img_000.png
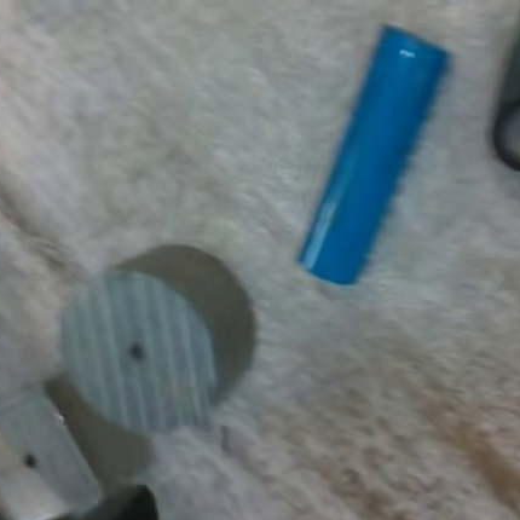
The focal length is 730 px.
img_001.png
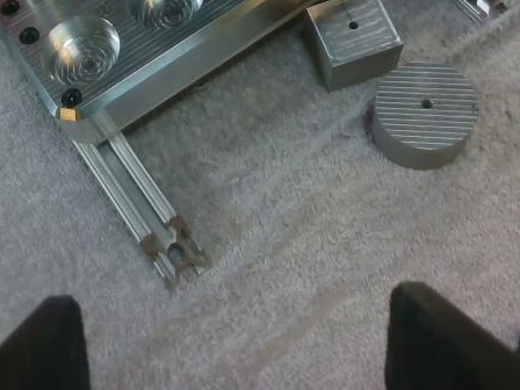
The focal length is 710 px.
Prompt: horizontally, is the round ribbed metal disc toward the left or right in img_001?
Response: right

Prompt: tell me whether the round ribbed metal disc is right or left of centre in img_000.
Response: left

